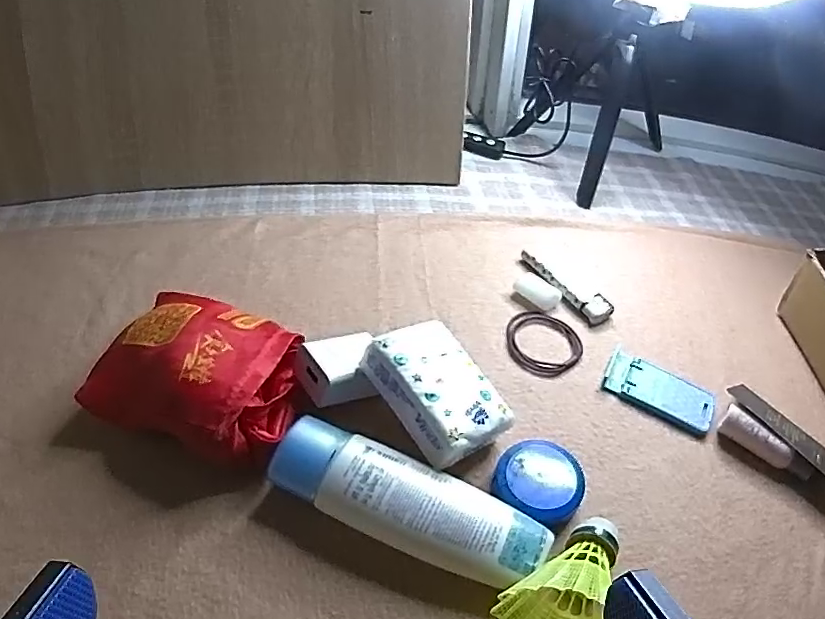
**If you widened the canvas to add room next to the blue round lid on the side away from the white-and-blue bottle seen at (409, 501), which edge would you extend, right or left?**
Right.

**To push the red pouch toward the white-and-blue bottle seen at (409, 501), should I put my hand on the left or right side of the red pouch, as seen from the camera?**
Left.

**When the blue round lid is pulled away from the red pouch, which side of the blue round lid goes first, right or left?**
Right.

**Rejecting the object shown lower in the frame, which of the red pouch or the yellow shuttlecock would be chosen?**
The red pouch.

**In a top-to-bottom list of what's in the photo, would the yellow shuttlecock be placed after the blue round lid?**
Yes.

